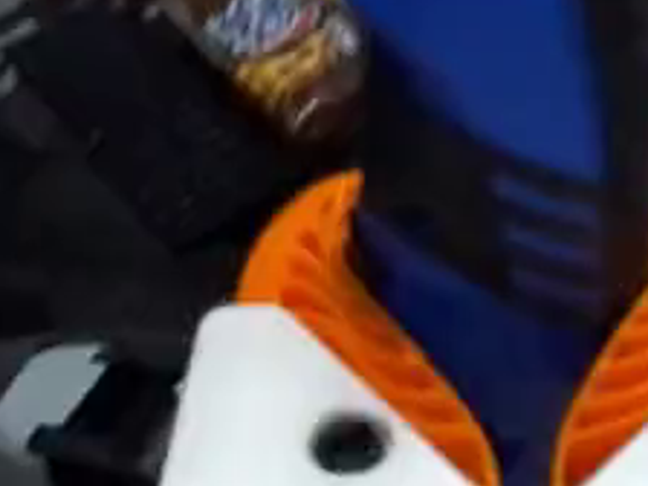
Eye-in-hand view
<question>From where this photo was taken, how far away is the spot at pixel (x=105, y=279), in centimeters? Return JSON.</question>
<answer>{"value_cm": 223.6}</answer>
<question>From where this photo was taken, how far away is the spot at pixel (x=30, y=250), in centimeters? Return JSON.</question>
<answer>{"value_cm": 234.9}</answer>
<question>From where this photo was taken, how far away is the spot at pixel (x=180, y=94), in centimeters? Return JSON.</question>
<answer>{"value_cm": 103.0}</answer>
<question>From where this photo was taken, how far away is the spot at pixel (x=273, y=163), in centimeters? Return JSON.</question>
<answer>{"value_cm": 93.1}</answer>
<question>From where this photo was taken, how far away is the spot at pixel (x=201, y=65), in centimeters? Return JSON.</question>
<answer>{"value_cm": 105.3}</answer>
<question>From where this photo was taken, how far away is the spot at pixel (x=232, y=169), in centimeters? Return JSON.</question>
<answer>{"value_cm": 93.6}</answer>
